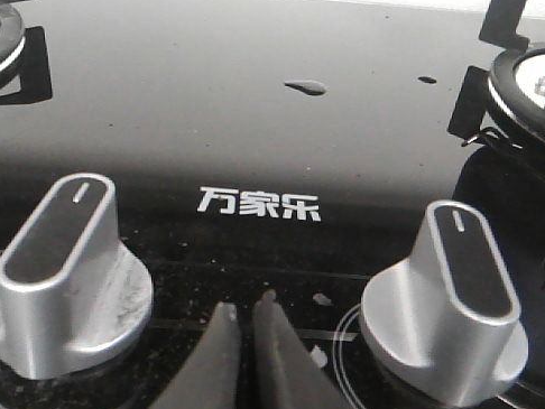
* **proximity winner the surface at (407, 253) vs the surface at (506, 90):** The surface at (407, 253).
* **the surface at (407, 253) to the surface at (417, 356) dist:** 2.7 in.
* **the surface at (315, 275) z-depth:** 7.5 in.
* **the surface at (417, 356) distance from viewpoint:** 5.6 in.
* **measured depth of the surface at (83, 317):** 5.4 in.
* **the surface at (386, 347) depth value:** 5.7 in.
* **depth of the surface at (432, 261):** 5.7 in.
